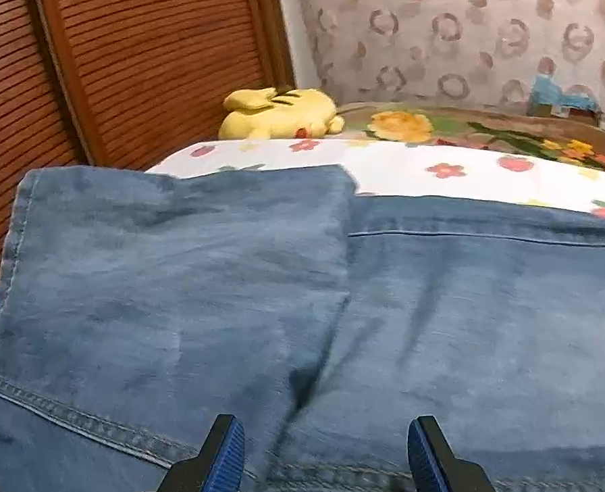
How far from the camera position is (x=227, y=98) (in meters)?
1.28

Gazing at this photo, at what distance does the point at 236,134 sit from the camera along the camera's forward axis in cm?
121.0

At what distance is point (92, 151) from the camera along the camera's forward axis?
903mm

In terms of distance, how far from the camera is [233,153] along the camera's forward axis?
0.61 metres

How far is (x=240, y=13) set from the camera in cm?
130.0

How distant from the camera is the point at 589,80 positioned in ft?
5.63

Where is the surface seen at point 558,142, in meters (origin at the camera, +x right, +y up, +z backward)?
(0.823, 0.376, -1.226)

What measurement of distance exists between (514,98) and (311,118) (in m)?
1.31

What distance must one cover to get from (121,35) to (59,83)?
0.23m

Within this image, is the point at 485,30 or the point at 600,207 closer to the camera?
the point at 600,207

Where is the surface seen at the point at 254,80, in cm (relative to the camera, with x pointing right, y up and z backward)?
(-16.5, 57.5, -142.2)

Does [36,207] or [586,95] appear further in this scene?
[586,95]

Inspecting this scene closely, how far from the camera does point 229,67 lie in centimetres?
130.5

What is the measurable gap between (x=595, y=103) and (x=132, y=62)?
2.00m

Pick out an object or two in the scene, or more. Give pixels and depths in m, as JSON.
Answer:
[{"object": "flower-print blanket", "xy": [566, 176], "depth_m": 0.424}, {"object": "yellow plush toy", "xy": [277, 111], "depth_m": 1.253}]

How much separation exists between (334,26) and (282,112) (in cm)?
136.3

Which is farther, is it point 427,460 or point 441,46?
point 441,46

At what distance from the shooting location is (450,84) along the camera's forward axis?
2141mm
